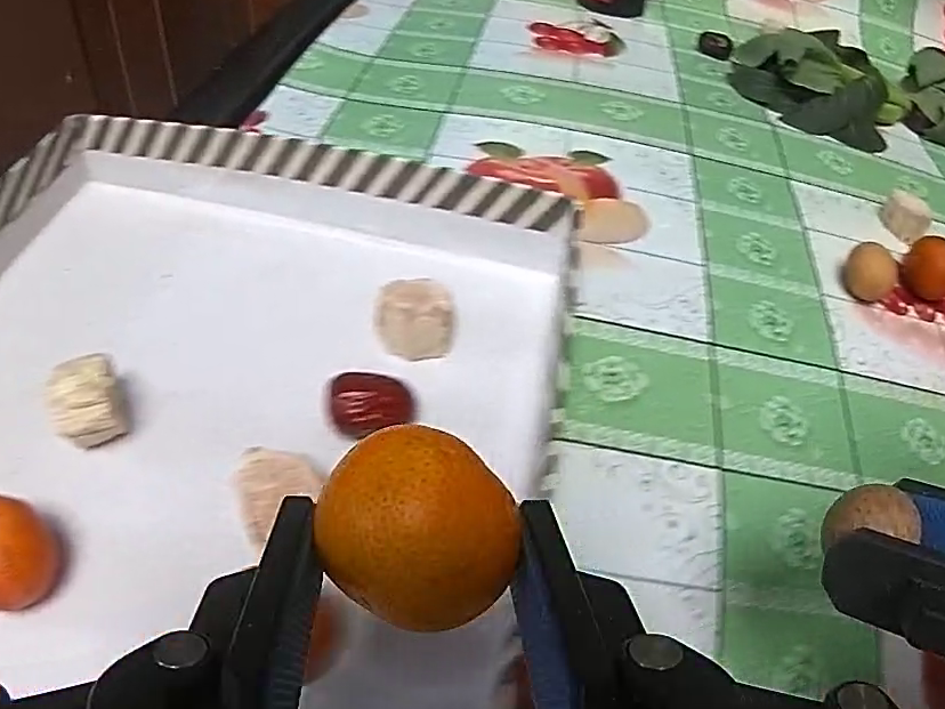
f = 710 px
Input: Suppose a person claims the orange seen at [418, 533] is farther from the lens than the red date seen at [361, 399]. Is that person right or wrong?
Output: wrong
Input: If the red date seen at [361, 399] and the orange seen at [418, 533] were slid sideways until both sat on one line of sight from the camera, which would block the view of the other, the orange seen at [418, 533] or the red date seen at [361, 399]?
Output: the orange
